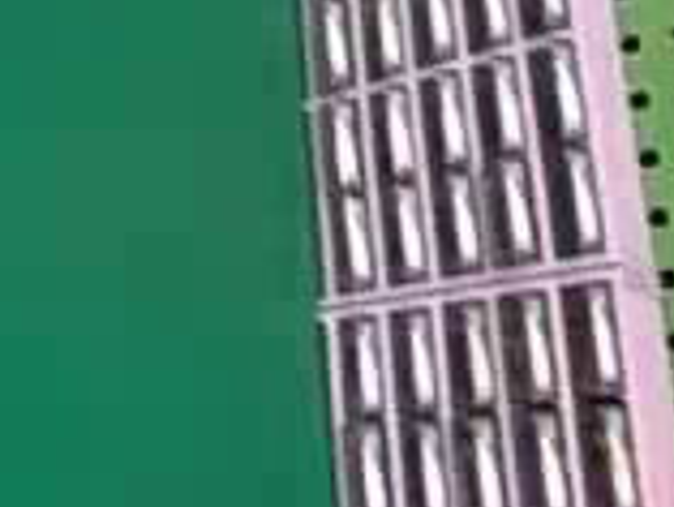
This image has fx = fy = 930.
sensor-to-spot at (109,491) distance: 47.6 centimeters.
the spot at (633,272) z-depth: 66.6 centimeters.
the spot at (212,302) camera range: 58.8 centimeters.
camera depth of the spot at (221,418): 57.7 centimeters.
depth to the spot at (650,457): 61.1 centimeters.
